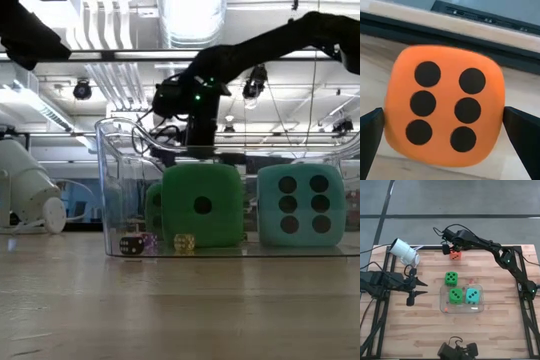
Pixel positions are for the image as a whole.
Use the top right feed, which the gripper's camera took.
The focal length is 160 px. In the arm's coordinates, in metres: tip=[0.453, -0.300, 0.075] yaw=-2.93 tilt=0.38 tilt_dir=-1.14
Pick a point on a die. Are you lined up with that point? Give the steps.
Die: at (445, 104)
Going straight down, the gripper lands at: (447, 117)
Gap right in the image ≈ -0.002 m
Gap up in the image ≈ 0.009 m
Image right, in the arm's axes = (cos(yaw), sin(yaw)) = (cos(-2.93), sin(-2.93)) = (-0.978, -0.210)
Image up, in the arm's axes = (-sin(yaw), cos(yaw)) = (0.210, -0.978)
Move = gap right * image right + gap up * image up = -0.002 * (-0.978, -0.210) + 0.009 * (0.210, -0.978) = (0.004, -0.008) m
Goal = tip + move = (0.453, -0.300) + (0.004, -0.008) = (0.457, -0.308) m
Length of the move = sqrt(0.004^2 + (-0.008)^2) = 0.009 m
Lined up (within 0.02 m)? 0.009 < 0.02, so yes
